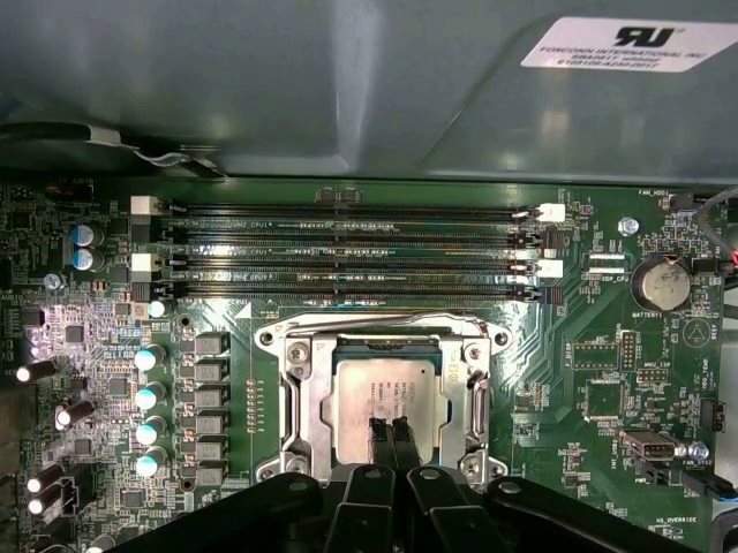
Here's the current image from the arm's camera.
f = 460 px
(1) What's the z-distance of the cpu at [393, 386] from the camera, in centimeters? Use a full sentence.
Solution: The distance between the lens and the cpu at [393, 386] is 17.9cm.
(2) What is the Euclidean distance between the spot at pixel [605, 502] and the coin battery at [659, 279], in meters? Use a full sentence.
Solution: Going straight from the spot at pixel [605, 502] to the coin battery at [659, 279] covers 0.099m.
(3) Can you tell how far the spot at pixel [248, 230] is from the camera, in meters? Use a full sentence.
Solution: The spot at pixel [248, 230] lies at roughly 0.181m from the camera.
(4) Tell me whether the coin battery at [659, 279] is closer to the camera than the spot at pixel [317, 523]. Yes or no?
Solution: no
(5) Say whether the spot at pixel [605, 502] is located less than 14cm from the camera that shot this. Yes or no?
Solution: no
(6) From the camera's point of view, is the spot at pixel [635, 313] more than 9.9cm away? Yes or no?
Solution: yes
